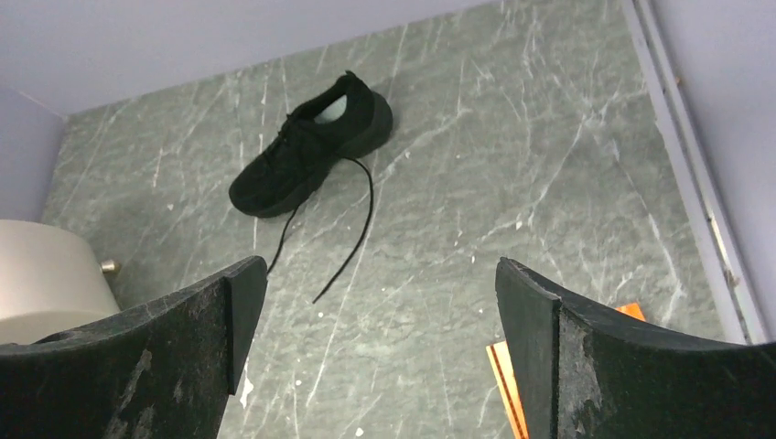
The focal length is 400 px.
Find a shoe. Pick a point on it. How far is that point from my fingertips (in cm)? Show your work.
Where the fingertips would meet: at (379, 267), depth ~ 14.9 cm
Shoe: at (338, 127), depth ~ 55.6 cm
Ahead = object depth - fingertip depth = 55.6 - 14.9 = 40.7 cm
Right of the fingertips ~ -7.4 cm
Down from the fingertips ~ -14.5 cm
Total distance = sqrt(ahead**2 + right**2 + down**2) = sqrt(40.7**2 + (-7.4)**2 + (-14.5)**2) = 43.8 cm
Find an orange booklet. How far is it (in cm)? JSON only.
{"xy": [497, 349], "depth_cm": 46.6}
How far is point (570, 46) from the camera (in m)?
0.59
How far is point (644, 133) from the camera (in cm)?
51.9
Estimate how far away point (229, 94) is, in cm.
75.3
